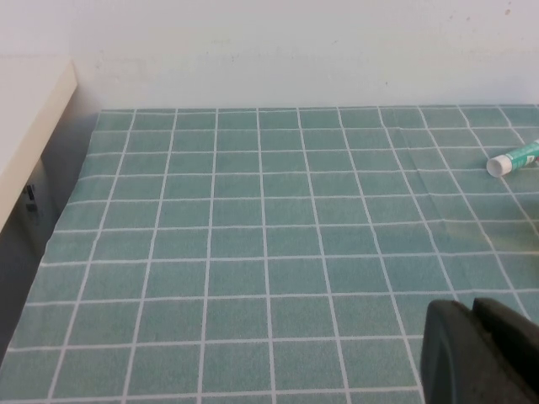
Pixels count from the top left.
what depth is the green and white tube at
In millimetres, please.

501

